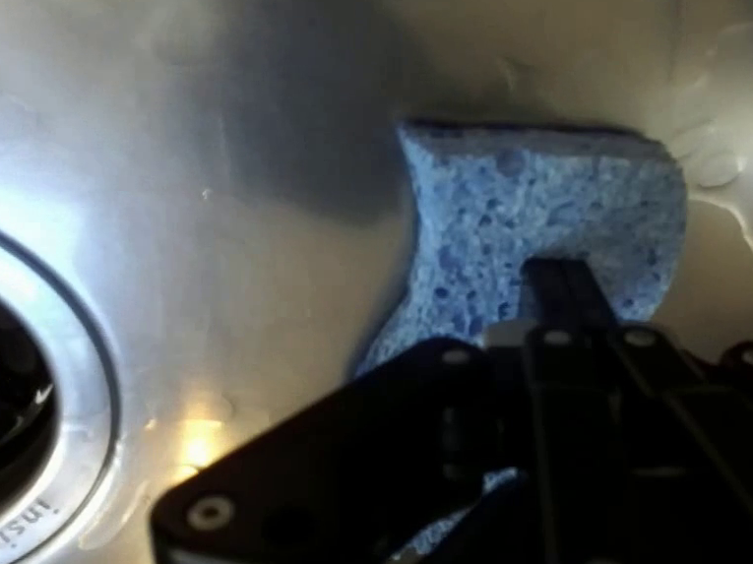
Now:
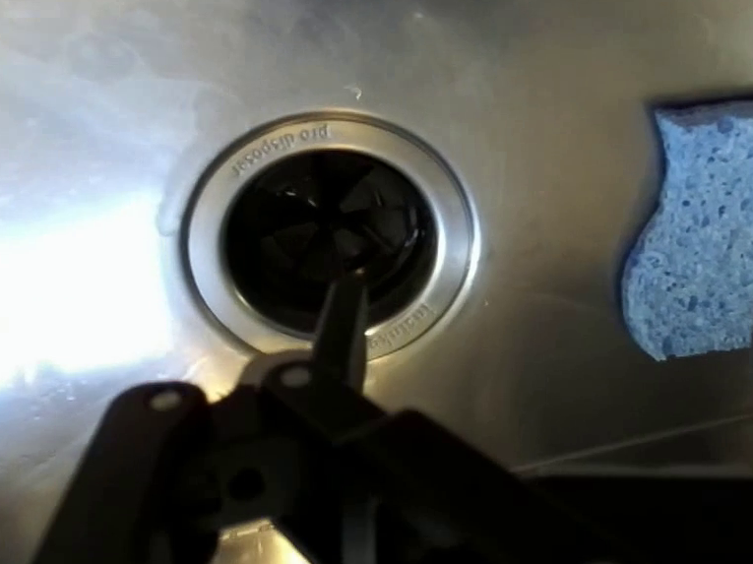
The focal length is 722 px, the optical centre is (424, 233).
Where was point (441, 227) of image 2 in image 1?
[58, 379]
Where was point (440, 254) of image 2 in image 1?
[62, 421]
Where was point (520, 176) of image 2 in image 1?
[195, 301]
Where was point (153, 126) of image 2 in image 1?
out of view
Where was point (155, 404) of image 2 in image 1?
on the gripper
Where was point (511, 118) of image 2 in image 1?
[169, 204]
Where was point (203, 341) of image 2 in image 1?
out of view
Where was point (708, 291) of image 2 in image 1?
hidden
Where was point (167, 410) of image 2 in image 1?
on the gripper
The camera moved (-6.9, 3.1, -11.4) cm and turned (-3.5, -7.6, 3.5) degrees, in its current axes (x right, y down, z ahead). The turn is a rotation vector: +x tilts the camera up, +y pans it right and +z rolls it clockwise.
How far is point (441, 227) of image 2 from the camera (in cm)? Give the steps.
Match in image 1: (58, 379)
Lens distortion: small
With the camera's turn undone = (58, 379) rotated by (3.5, 7.6, -3.5) degrees = (182, 345)
Shift in x = 182 - 441 = -259 px
Pixels from centre = 182 - 424 = -242 px
Depth = (focal length * move right - pixels from centre * move ahead) / shift = (722 * (-6.9) - (-242) * (-11.4)) / (-259) = (-4981.8 - 2758.8) / (-259) = -7740.6 / (-259) = 29.9 cm
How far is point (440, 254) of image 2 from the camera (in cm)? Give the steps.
Match in image 1: (62, 421)
Lens distortion: small
With the camera's turn undone = (62, 421) rotated by (3.5, 7.6, -3.5) degrees = (189, 383)
Shift in x = 189 - 440 = -251 px
Pixels from centre = 189 - 424 = -235 px
Depth = (focal length * move right - pixels from centre * move ahead) / shift = (722 * (-6.9) - (-235) * (-11.4)) / (-251) = (-4981.8 - 2679) / (-251) = -7660.8 / (-251) = 30.5 cm
